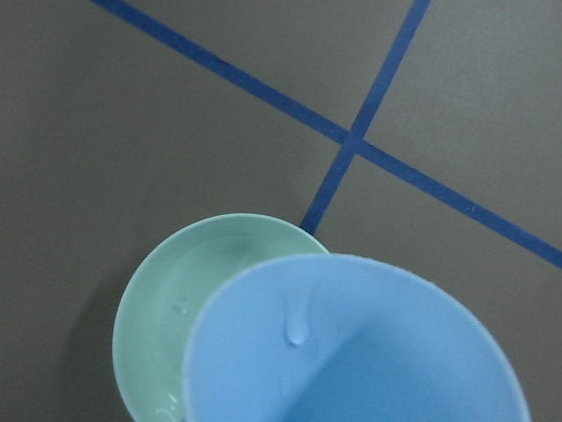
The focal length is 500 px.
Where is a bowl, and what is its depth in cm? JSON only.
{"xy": [165, 313], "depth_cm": 27.6}
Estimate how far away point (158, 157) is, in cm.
29.3
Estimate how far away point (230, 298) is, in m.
0.150
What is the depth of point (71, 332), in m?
0.274
